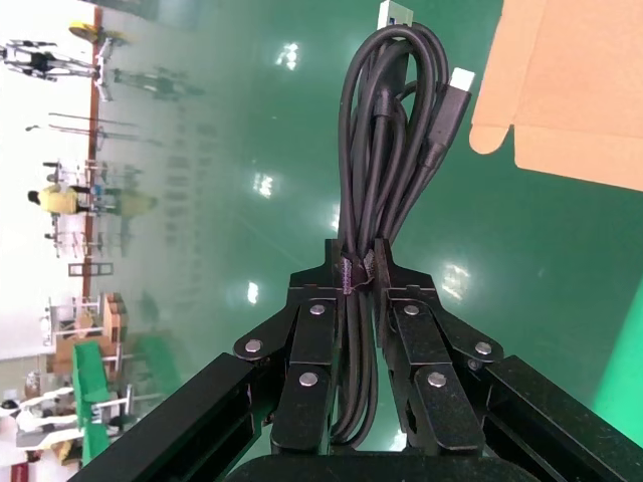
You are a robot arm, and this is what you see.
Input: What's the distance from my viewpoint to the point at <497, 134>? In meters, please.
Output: 0.499 meters
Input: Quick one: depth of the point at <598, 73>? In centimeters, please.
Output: 41.2 centimeters
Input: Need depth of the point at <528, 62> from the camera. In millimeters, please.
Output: 467 millimeters
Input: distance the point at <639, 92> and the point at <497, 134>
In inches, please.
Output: 5.6 inches
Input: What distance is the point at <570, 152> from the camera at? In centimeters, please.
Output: 43.5 centimeters
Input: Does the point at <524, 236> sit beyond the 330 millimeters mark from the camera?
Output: yes
